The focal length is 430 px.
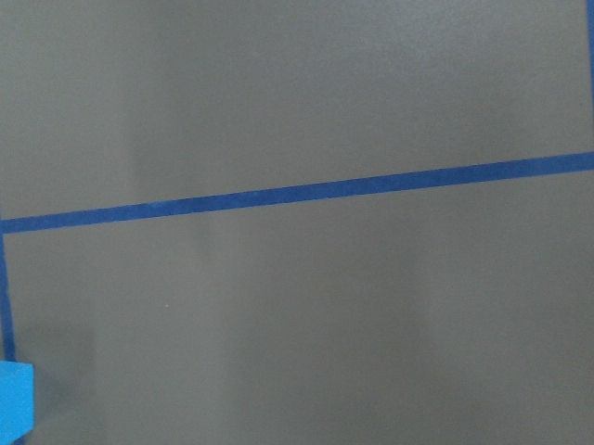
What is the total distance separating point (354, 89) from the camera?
10.22 inches

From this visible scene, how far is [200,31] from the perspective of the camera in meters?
0.274

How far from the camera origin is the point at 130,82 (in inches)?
11.16

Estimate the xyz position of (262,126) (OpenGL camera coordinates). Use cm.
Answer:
(-2.2, 6.0, -27.0)

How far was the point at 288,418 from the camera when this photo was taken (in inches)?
10.93

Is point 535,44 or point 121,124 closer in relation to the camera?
point 535,44

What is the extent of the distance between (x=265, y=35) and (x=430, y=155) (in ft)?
0.411

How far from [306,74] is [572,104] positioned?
0.153 metres

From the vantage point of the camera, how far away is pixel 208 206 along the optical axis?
0.279 m

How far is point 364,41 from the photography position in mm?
257

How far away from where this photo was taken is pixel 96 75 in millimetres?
287

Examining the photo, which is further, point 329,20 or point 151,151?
point 151,151

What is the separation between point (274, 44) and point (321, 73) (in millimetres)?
36

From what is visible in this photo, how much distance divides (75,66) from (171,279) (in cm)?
15.9

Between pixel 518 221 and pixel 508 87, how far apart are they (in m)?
0.077

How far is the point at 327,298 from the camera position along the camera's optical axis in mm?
269

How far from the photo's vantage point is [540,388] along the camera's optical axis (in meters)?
0.251

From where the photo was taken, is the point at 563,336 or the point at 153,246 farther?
the point at 153,246

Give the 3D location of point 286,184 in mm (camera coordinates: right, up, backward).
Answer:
(-7, 23, -270)

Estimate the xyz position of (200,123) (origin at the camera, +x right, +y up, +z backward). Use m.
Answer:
(-0.062, 0.063, -0.277)

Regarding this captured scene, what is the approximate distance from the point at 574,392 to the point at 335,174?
18.9 centimetres
